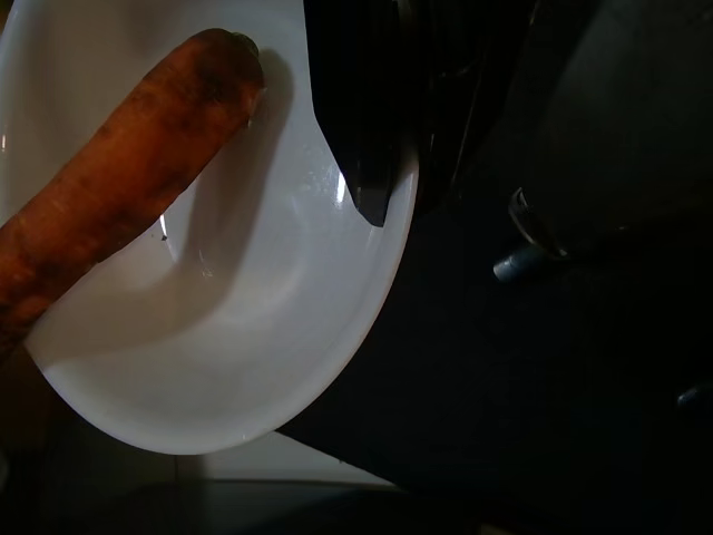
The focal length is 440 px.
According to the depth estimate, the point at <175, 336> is 0.148 m from the camera.
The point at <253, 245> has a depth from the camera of 0.143 m.
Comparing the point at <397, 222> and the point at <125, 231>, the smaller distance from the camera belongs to the point at <397, 222>.
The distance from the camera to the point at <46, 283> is 0.131 m.
